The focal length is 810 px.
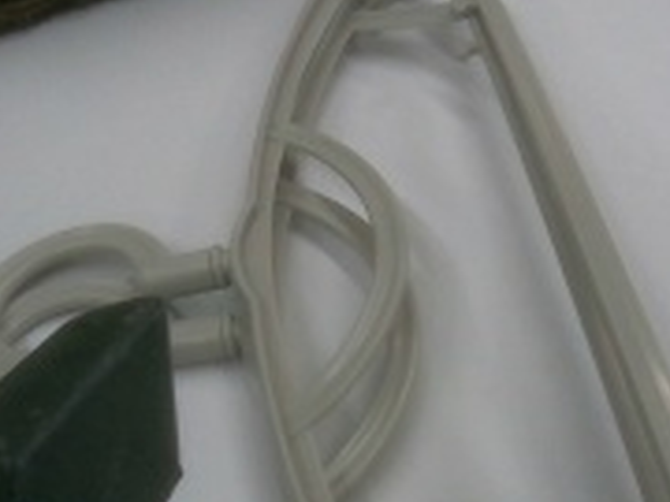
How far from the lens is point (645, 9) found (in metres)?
0.359

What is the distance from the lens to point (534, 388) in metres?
0.228

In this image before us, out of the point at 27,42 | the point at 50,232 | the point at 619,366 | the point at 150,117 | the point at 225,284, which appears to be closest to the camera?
the point at 619,366

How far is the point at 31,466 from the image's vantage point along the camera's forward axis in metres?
0.068

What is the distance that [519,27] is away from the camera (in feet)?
1.156

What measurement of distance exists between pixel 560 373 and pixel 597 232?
0.043 metres

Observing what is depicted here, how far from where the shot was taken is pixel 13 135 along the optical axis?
0.317 m

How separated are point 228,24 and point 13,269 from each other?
0.512 feet

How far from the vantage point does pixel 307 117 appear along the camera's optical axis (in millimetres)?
310

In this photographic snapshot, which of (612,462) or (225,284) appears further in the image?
(225,284)

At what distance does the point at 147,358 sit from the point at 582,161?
234mm

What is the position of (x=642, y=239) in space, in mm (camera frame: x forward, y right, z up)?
(265, 103, 4)

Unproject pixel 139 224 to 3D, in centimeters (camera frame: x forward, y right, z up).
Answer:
(28.1, -6.6, 0.9)

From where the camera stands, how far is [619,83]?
32.2 centimetres

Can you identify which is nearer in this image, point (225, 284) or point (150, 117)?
point (225, 284)

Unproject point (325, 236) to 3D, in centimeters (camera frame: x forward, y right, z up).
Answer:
(27.3, -0.2, 0.5)

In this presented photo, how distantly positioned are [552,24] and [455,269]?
5.96 inches

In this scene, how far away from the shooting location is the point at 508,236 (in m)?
0.269

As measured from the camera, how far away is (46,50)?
0.353 m

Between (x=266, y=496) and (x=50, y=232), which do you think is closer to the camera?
(x=266, y=496)

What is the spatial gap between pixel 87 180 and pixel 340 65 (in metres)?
0.112

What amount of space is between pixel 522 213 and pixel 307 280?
0.257 feet

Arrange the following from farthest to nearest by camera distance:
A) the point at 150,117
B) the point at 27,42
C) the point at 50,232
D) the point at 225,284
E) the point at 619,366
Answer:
the point at 27,42 → the point at 150,117 → the point at 50,232 → the point at 225,284 → the point at 619,366
